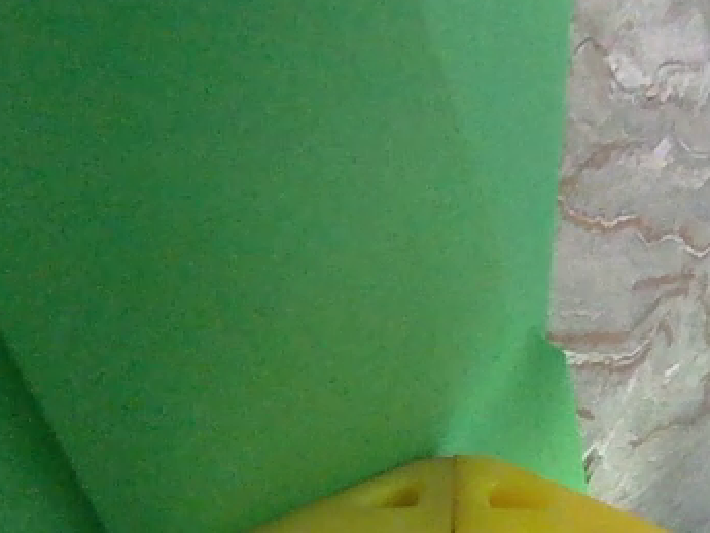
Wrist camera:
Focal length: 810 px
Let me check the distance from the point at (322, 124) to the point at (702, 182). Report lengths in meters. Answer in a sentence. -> The actual distance between the point at (322, 124) and the point at (702, 182) is close to 0.089 metres.
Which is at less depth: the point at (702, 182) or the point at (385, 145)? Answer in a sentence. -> Comparing the point at (702, 182) and the point at (385, 145), the smaller distance from the camera belongs to the point at (385, 145).
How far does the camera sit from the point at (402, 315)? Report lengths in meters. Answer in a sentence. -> The distance from the camera to the point at (402, 315) is 0.077 metres.
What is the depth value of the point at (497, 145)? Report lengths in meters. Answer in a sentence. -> The camera sees the point at (497, 145) at a depth of 0.083 metres.
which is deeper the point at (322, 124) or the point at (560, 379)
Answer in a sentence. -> Checking the point at (322, 124) against the point at (560, 379), the farther from the camera turns out to be the point at (560, 379).
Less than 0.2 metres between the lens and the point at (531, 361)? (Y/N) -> Y
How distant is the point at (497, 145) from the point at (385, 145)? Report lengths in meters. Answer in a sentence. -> From the point at (385, 145) to the point at (497, 145) it is 0.018 metres.
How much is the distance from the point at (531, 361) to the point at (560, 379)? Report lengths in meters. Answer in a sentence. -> The distance from the point at (531, 361) to the point at (560, 379) is 0.008 metres.
